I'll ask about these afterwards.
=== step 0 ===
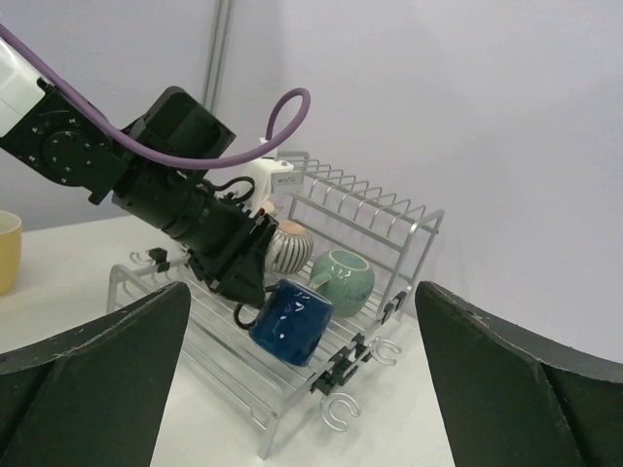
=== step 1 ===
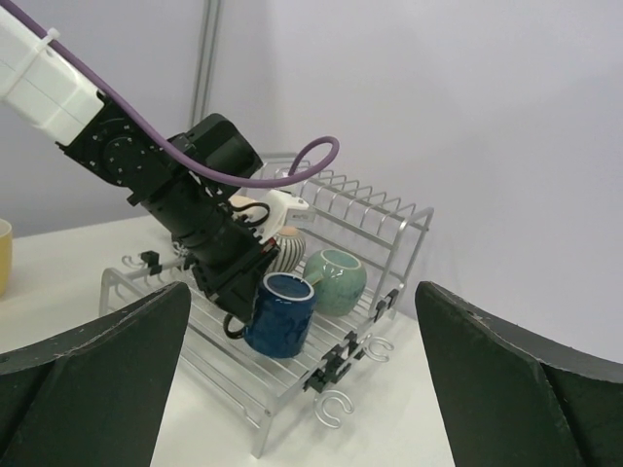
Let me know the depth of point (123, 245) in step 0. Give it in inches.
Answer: About 28.6 inches from the camera.
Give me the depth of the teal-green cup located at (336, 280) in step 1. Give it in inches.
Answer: 23.7 inches, roughly.
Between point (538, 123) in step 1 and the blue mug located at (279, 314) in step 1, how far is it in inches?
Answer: They're about 20.0 inches apart.
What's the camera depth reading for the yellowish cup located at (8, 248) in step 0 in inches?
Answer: I'd say 19.9 inches.
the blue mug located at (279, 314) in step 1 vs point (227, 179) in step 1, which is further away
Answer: The more distant is the blue mug located at (279, 314) in step 1.
